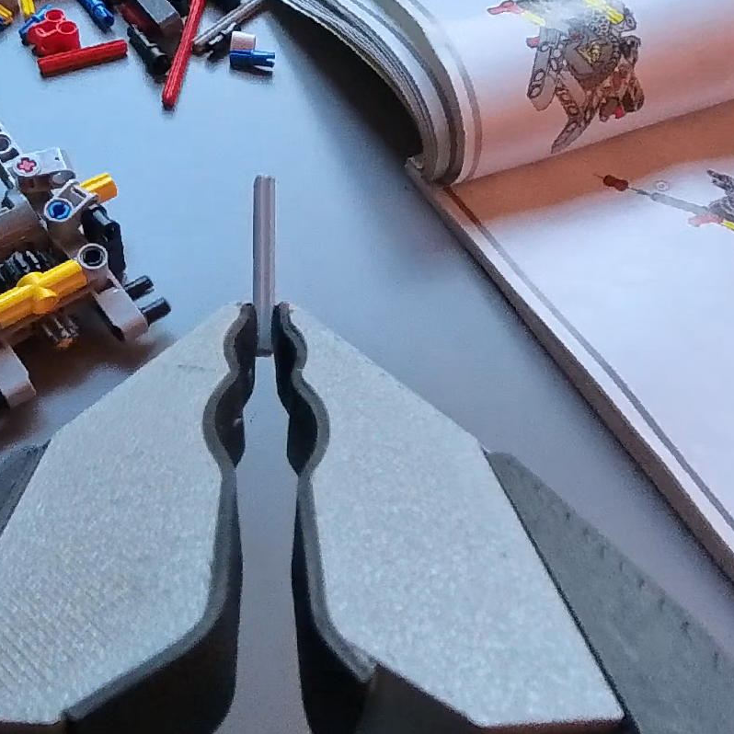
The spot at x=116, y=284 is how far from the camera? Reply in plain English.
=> The z-distance from the camera to the spot at x=116, y=284 is 18.6 centimeters.
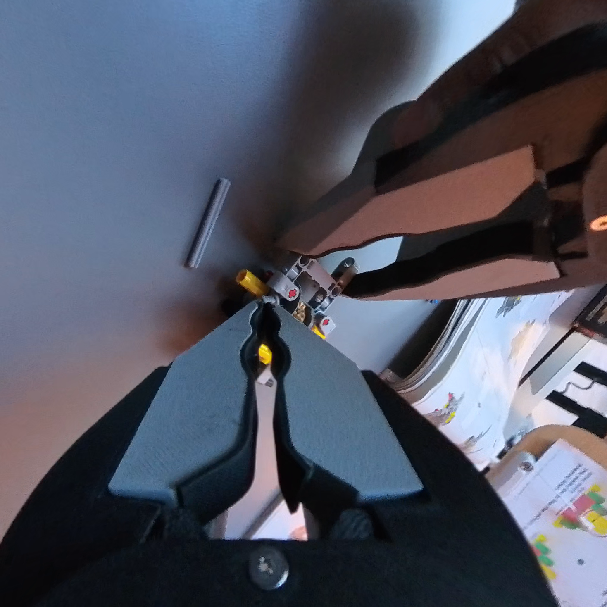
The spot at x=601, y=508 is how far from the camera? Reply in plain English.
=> The z-distance from the camera to the spot at x=601, y=508 is 40.4 centimeters.
